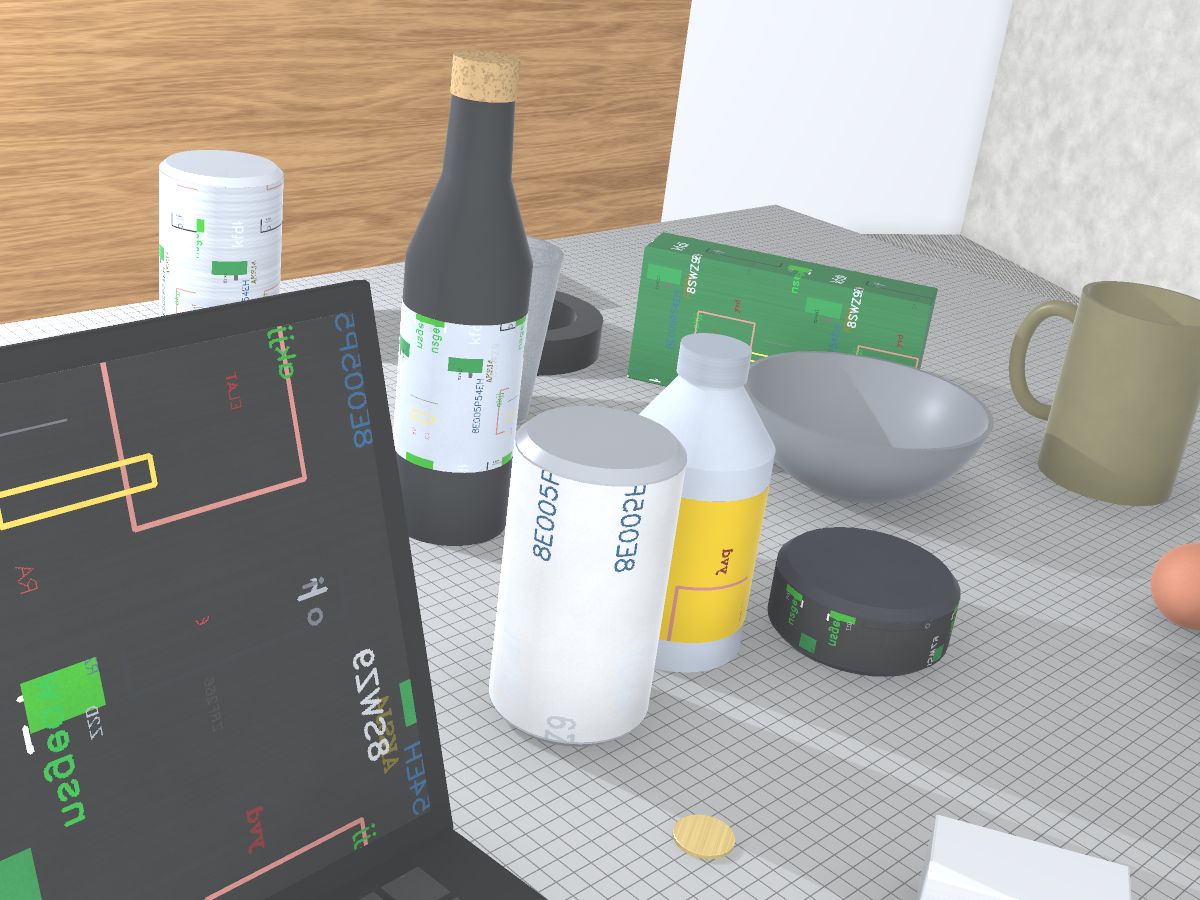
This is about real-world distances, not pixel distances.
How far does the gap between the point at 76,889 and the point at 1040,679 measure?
0.436 metres

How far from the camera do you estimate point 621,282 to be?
45.05 inches

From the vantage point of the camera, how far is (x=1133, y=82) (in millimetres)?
4078

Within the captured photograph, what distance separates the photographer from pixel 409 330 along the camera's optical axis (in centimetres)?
68.9

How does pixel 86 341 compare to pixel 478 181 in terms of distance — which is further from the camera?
pixel 478 181

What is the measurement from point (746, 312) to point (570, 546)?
0.405m

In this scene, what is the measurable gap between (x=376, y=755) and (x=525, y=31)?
0.969m

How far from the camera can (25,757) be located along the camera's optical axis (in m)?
0.398

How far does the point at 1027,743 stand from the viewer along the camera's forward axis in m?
0.624

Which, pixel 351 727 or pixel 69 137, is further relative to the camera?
pixel 69 137

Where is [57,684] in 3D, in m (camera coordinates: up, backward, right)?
(-0.064, -0.403, -0.148)

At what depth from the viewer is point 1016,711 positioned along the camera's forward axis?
2.121 ft

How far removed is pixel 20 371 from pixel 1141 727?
0.488 meters

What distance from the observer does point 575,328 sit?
3.157ft

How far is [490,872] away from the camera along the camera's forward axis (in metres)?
0.493

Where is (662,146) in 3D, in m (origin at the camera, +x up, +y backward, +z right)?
(0.312, -1.516, 0.064)

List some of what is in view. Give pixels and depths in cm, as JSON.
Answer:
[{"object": "can", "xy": [218, 229], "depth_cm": 88.1}, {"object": "bowl", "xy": [866, 416], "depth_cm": 89.3}]

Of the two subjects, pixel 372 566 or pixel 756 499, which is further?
pixel 756 499
